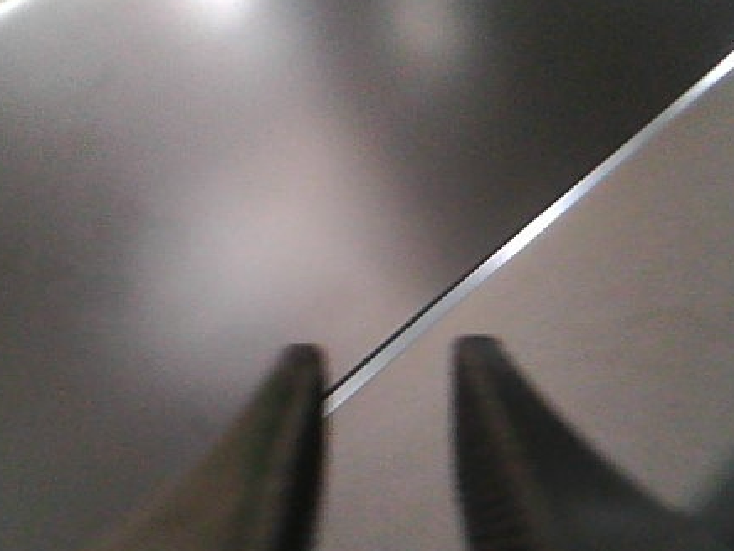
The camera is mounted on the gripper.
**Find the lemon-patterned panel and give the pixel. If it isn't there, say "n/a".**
n/a

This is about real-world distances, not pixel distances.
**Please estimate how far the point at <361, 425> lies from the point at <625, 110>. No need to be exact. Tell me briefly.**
Straight-line distance, the point at <361, 425> to the point at <625, 110>: 244mm.

